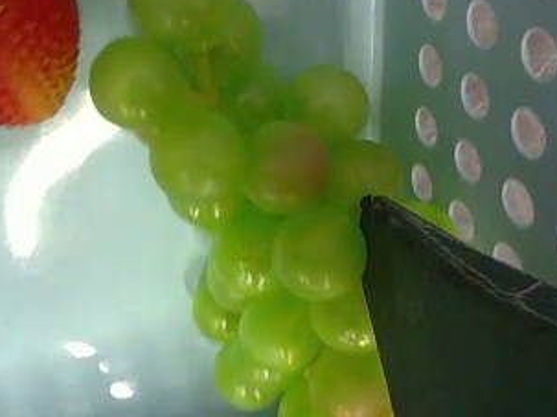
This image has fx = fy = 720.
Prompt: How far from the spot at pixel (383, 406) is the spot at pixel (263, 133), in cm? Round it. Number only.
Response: 6

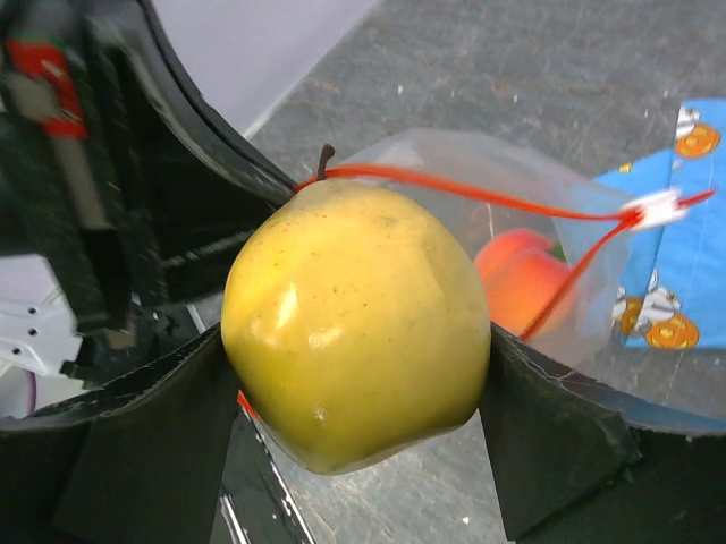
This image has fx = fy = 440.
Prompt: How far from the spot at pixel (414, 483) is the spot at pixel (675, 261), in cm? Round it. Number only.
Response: 28

